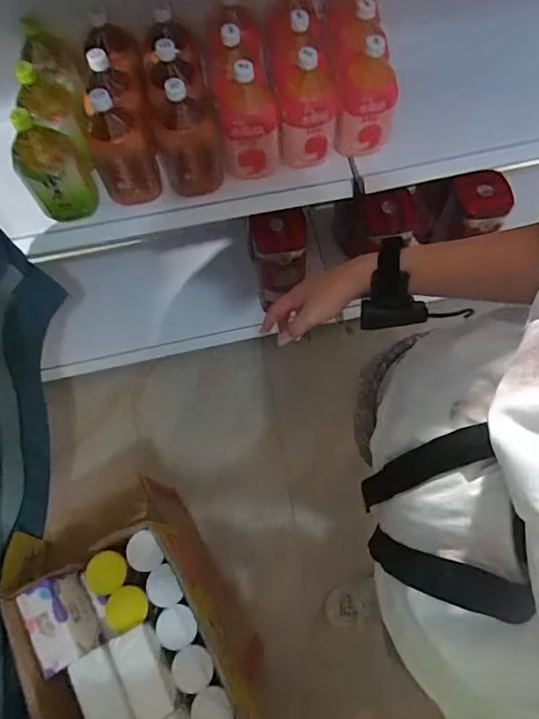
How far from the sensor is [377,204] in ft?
3.570

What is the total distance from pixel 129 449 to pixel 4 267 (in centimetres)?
64.5

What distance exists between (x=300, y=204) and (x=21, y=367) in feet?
1.977

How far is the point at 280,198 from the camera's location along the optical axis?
929 millimetres

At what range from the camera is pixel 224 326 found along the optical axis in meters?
1.304

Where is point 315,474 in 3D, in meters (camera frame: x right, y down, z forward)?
(0.139, 0.345, 1.455)

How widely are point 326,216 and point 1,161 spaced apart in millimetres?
703

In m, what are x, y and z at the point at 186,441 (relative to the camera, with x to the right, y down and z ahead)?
(-0.234, 0.231, 1.371)

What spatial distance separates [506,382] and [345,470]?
4.029ft

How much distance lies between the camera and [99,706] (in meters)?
0.680

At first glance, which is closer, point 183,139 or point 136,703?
point 136,703

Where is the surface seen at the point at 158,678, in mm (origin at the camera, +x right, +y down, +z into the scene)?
(-165, 474, 716)

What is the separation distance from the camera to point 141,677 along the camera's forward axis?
70.9cm

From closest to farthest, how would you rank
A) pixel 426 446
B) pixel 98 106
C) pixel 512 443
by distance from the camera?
1. pixel 512 443
2. pixel 426 446
3. pixel 98 106

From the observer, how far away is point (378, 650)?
110.6cm

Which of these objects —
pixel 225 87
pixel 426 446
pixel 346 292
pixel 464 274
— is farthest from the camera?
pixel 225 87

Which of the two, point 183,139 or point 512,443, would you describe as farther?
point 183,139

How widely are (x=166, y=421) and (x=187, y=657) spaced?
68.3cm

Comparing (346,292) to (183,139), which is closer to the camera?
(346,292)

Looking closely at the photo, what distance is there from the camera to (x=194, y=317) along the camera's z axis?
4.329 feet

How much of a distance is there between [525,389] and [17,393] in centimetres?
83.4

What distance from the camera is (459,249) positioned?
1.493 feet

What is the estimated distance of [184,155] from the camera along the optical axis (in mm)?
853
